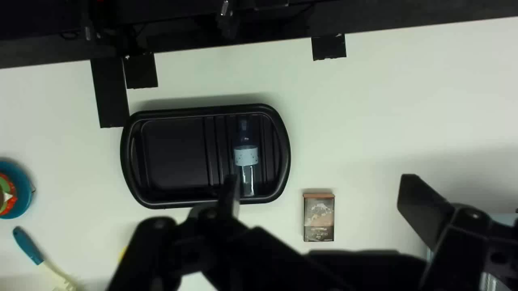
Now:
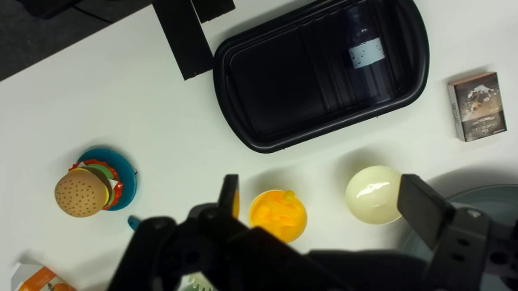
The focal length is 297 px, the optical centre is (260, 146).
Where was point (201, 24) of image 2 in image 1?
[127, 89]
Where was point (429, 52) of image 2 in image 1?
[290, 169]
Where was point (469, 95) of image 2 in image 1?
[312, 208]
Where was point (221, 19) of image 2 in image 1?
[144, 91]
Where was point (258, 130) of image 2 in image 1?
[151, 186]
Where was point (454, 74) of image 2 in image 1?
[308, 188]
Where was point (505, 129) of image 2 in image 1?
[332, 240]
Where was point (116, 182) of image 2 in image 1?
[11, 196]
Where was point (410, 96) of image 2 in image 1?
[269, 197]
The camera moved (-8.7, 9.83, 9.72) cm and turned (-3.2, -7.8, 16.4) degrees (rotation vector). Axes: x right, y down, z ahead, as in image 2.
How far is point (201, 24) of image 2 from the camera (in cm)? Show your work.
Same point in image 1: (127, 89)
Lens distortion: small
With the camera's turn undone = (127, 89) rotated by (3.2, 7.8, -16.4) degrees = (159, 108)
Shift in y = 108 - 24 = 84 px
Pixels from centre = 108 - 146 = -38 px
Depth = (focal length · move down - pixels from centre · move ahead) / shift = (297 · 9.83 - (-38) · 9.72) / 84 = (2919.51 - (-369.36)) / 84 = 3288.87 / 84 = 39.2 cm
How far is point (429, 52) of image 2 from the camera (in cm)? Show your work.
Same point in image 1: (290, 169)
Lens distortion: small
With the camera's turn undone = (290, 169) rotated by (3.2, 7.8, -16.4) degrees = (334, 137)
Shift in x = 334 - 429 = -95 px
Pixels from centre = 334 - 260 = 74 px
Depth = (focal length · move right - pixels from centre · move ahead) / shift = (297 · (-8.7) - 74 · 9.72) / (-95) = (-2583.9 - 719.28) / (-95) = -3303.18 / (-95) = 34.8 cm
